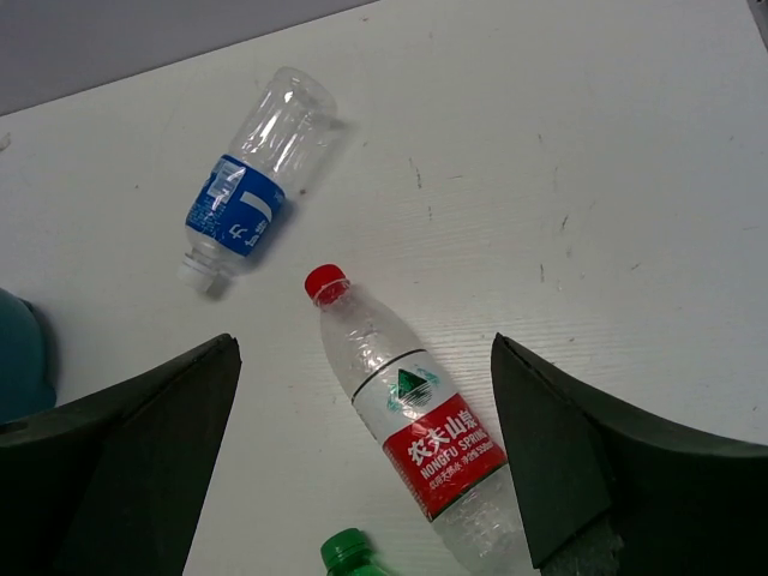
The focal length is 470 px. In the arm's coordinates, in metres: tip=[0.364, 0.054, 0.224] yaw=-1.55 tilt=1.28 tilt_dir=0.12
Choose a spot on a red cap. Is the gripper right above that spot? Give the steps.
Red cap: pixel (324, 285)
Spot straight below the gripper: (452, 413)
Error right in the picture ≈ -0.096 m
Error up in the picture ≈ 0.100 m
Picture right, in the arm's axes = (cos(yaw), sin(yaw)) = (cos(-1.55), sin(-1.55)) = (0.021, -1.000)
Picture up, in the arm's axes = (-sin(yaw), cos(yaw)) = (1.000, 0.021)
Move = error right × picture right + error up × picture up = -0.096 × (0.021, -1.000) + 0.100 × (1.000, 0.021) = (0.098, 0.098) m
Target = tip + move = (0.364, 0.054) + (0.098, 0.098) = (0.462, 0.152) m
Distance to move = √(0.098² + 0.098²) = 0.139 m
Lined up (within 0.02 m)? 0.139 ≥ 0.02, so no
